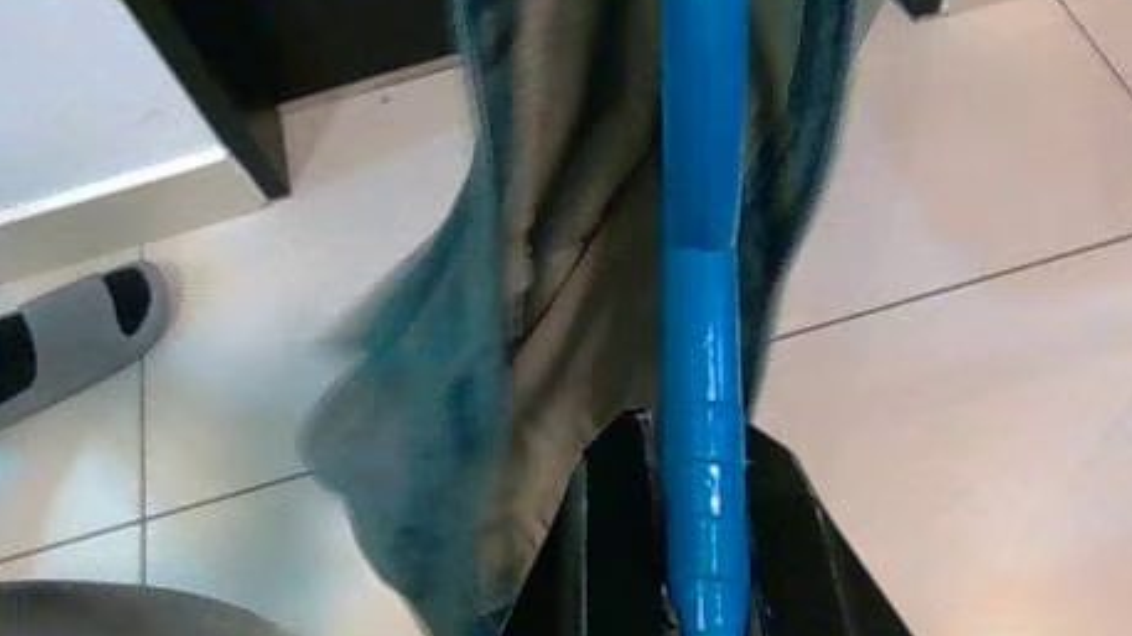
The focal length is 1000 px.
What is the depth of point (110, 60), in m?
0.926
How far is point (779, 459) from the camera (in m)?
0.090
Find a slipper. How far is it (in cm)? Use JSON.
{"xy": [60, 345], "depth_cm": 100.3}
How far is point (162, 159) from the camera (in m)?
1.038
